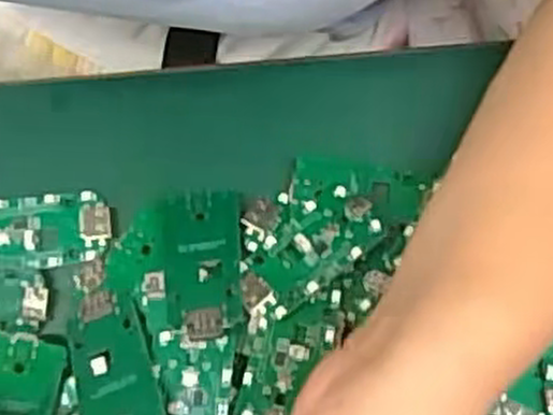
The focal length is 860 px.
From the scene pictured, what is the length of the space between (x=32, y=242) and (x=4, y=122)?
0.179 feet

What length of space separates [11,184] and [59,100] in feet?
0.134

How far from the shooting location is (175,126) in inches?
14.50

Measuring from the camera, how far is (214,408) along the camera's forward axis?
0.329m

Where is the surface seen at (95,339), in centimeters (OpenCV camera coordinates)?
(-7.1, 5.1, 34.3)

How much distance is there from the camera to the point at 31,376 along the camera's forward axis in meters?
0.339

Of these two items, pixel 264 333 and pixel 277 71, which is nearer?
pixel 264 333

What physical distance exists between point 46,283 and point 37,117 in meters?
0.071

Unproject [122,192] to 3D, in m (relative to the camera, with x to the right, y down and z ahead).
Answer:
(-0.064, -0.006, 0.363)

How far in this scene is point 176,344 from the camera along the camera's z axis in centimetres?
33.8

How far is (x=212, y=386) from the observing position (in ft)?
1.087

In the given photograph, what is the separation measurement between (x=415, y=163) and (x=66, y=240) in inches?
5.85

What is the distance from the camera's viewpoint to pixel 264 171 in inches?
14.22

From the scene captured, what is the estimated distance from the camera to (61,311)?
1.169 ft

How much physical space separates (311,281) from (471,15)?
0.176 m

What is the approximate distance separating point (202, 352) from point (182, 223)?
5.3cm

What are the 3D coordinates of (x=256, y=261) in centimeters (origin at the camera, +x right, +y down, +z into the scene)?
(-0.8, 2.2, 34.6)

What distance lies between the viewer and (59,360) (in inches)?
13.46

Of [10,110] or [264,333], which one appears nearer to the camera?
[264,333]

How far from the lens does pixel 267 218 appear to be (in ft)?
1.162
